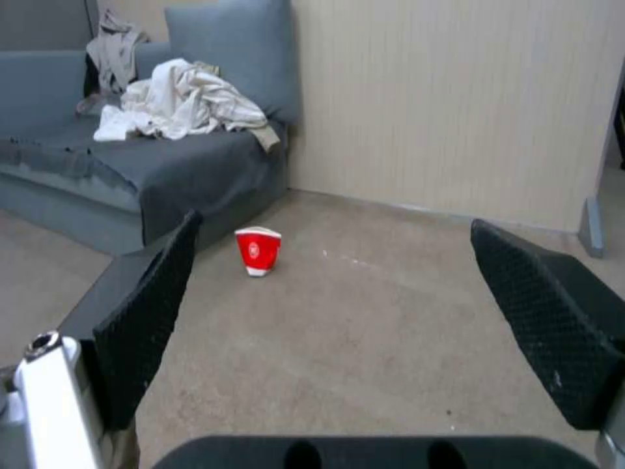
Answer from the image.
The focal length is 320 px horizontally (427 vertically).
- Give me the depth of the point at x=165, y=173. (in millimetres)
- 921 millimetres
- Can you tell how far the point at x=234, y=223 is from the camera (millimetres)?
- 1235 millimetres
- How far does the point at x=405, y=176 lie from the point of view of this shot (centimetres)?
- 131 centimetres
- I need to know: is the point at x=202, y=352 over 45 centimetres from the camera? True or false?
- True
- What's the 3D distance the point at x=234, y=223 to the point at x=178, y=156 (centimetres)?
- 31 centimetres
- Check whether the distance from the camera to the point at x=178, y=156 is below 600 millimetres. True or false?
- False
